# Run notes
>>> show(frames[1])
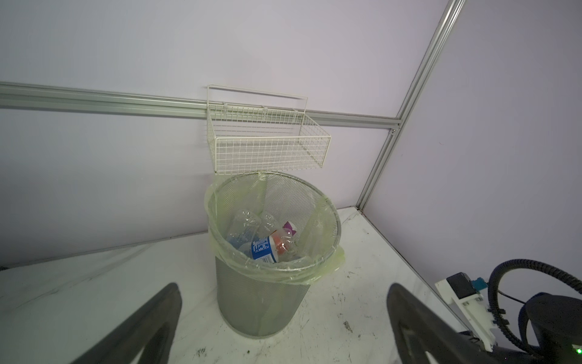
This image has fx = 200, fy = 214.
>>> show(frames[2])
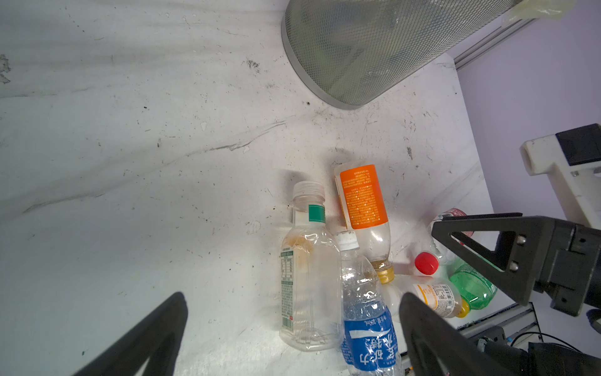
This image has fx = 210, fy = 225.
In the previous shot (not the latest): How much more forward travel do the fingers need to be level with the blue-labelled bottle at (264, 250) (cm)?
25.5
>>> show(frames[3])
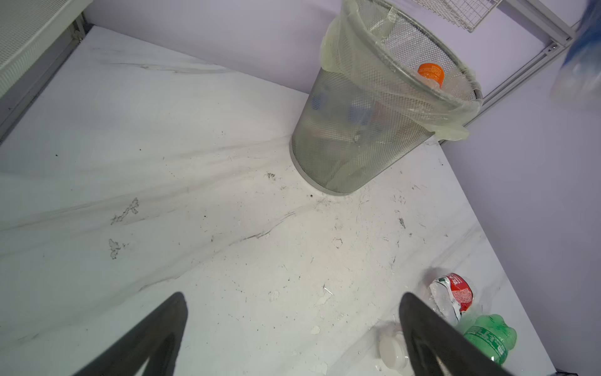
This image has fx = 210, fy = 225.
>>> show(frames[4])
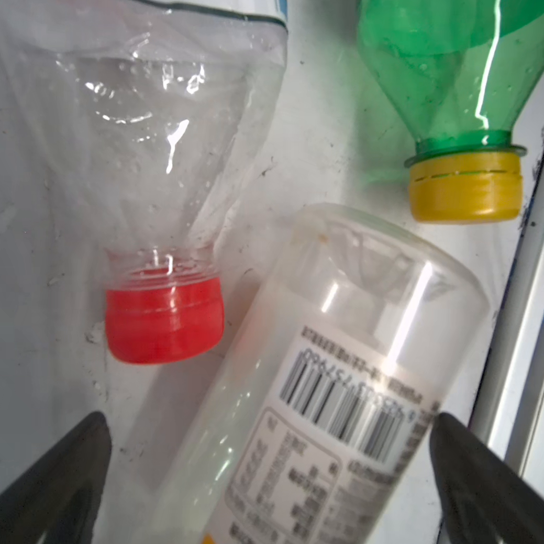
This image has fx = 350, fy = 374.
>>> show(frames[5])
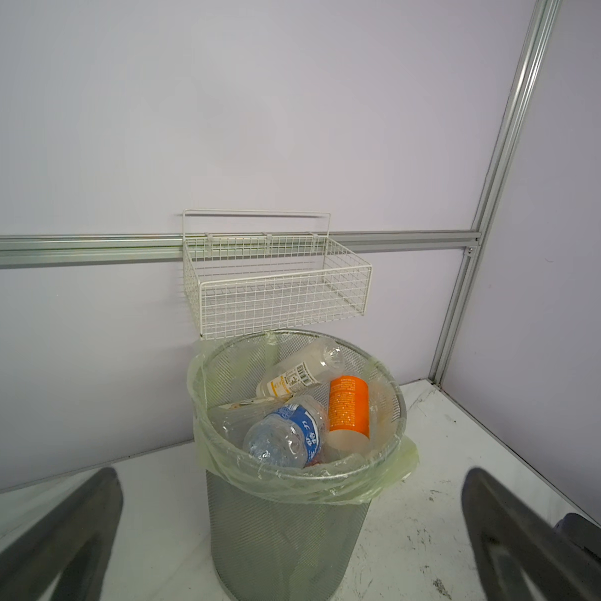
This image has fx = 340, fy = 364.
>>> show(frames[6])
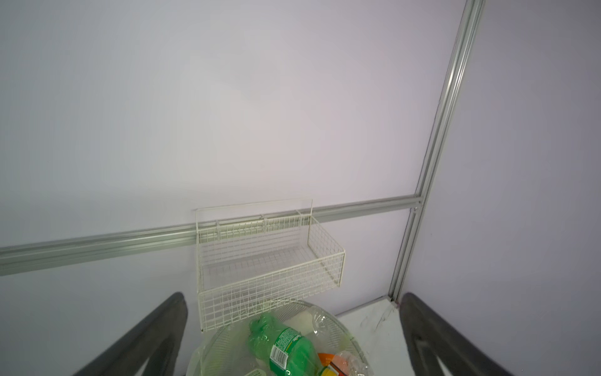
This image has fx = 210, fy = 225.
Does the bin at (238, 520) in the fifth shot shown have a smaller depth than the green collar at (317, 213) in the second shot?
no
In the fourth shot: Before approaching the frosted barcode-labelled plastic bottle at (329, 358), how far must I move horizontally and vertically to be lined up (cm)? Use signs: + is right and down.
(1.2, -3.2)
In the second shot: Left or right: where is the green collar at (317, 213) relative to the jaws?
right
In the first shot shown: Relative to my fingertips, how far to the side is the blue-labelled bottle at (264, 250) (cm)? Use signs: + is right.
-4.0
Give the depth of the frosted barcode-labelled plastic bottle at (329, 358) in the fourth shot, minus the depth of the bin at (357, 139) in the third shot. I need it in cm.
-28.0
